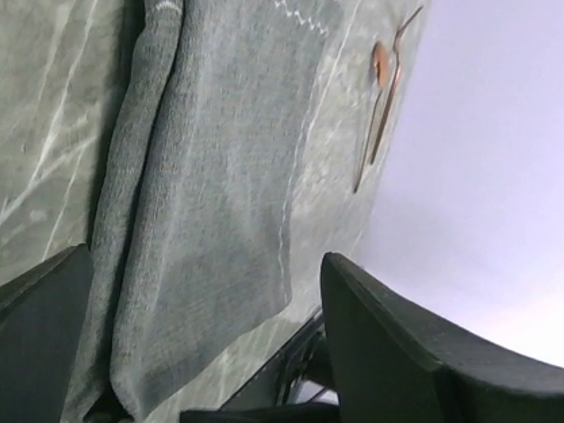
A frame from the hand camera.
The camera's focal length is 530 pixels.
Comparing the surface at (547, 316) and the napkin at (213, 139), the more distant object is the surface at (547, 316).
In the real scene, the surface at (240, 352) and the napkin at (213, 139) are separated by 24.9 centimeters, point to point.
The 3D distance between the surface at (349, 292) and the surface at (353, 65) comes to 45.0 centimeters.
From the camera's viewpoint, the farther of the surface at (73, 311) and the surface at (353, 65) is the surface at (353, 65).
